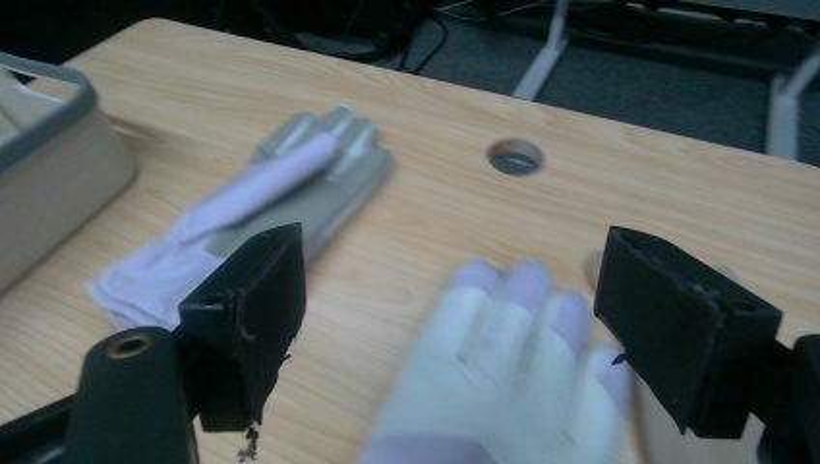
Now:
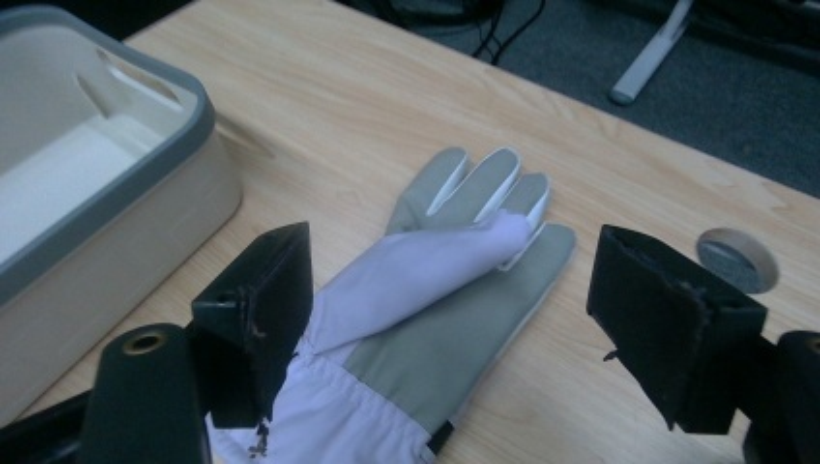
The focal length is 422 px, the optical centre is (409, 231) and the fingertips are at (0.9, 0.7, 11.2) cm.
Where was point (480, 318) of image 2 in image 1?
[310, 209]
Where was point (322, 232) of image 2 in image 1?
[204, 186]
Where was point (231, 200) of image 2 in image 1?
[125, 170]
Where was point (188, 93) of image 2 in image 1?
[73, 85]
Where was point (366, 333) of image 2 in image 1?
[220, 224]
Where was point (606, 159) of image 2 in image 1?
[426, 107]
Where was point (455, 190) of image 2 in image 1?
[300, 137]
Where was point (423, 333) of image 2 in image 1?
[267, 223]
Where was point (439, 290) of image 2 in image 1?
[275, 191]
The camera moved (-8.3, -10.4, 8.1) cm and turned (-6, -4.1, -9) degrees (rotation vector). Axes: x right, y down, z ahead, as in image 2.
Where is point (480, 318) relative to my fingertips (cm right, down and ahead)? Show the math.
Same point in image 1: (310, 209)
Lens distortion: small
With the camera's turn undone = (310, 209) rotated by (6, 4.1, 9) degrees = (348, 152)
Disparity in y = 152 - 318 = -166 px
Pixels from centre = 152 - 231 = -79 px
Depth = (focal length * move down - pixels from centre * move ahead) / disparity = (422 * (-10.4) - (-79) * 8.1) / (-166) = (-4388.8 - (-639.9)) / (-166) = -3748.9 / (-166) = 22.6 cm
Right of the camera = (x - centre x) * depth / focal length = (480 - 409) * 22.6 / 422 = 3.8 cm
Down from the camera = (y - centre y) * depth / focal length = (318 - 231) * 22.6 / 422 = 4.7 cm
From the fingertips = (right, down, depth) - fingertips = (3.8, 4.7, 22.6) - (0.9, 0.7, 11.2) = (2.9, 4.0, 11.4) cm
If I closed now, would that point be between the fingertips? no
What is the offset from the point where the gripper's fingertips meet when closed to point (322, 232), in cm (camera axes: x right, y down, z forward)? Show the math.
Same point in image 1: (204, 186)
Lens distortion: small
With the camera's turn undone = (204, 186) rotated by (6, 4.1, 9) degrees = (249, 114)
Disparity in y = 114 - 232 = -118 px
Pixels from centre = 114 - 231 = -117 px
Depth = (focal length * move down - pixels from centre * move ahead) / disparity = (422 * (-10.4) - (-117) * 8.1) / (-118) = (-4388.8 - (-947.7)) / (-118) = -3441.1 / (-118) = 29.2 cm
Right of the camera = (x - centre x) * depth / focal length = (322 - 409) * 29.2 / 422 = -6.0 cm
Down from the camera = (y - centre y) * depth / focal length = (232 - 231) * 29.2 / 422 = 0.1 cm
From the fingertips = (right, down, depth) - fingertips = (-6.0, 0.1, 29.2) - (0.9, 0.7, 11.2) = (-6.9, -0.6, 18.0) cm
If I closed now, would that point be between the fingertips? no
